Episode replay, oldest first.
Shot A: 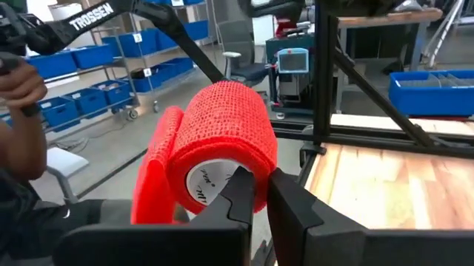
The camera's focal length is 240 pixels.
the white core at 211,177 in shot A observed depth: 0.1 m
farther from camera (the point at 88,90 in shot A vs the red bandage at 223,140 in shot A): the point at 88,90 in shot A
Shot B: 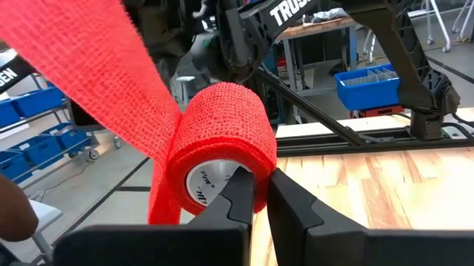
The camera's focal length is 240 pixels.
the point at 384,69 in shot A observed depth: 2.6 m
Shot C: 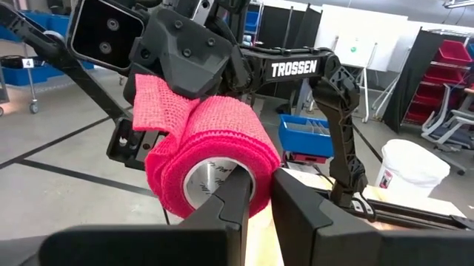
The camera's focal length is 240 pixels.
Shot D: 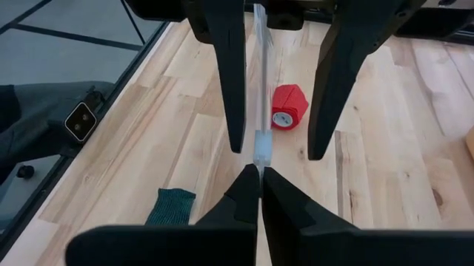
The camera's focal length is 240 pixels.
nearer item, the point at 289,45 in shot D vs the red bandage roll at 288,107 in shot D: the red bandage roll at 288,107 in shot D
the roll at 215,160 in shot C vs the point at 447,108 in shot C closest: the roll at 215,160 in shot C
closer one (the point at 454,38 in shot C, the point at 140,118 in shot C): the point at 140,118 in shot C
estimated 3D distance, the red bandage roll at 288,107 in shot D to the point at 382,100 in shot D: 0.2 m
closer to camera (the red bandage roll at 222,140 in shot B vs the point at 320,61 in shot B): the red bandage roll at 222,140 in shot B
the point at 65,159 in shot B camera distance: 3.0 m
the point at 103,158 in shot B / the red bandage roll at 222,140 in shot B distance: 3.5 m
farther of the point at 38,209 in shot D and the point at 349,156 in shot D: the point at 349,156 in shot D
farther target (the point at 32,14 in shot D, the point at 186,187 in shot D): the point at 32,14 in shot D
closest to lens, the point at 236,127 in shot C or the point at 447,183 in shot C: the point at 236,127 in shot C
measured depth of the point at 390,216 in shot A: 0.4 m
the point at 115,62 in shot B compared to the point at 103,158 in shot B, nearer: the point at 115,62 in shot B
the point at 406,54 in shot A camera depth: 2.5 m
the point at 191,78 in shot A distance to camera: 4.7 m
